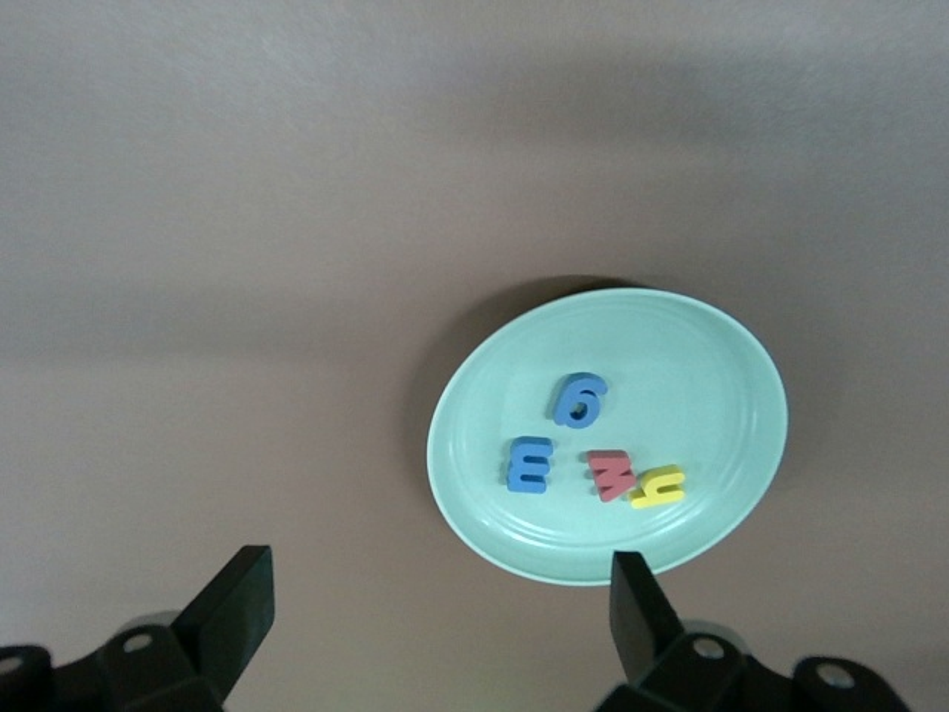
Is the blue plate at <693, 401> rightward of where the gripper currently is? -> Yes
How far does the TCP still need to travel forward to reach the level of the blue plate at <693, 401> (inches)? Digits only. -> 6.7
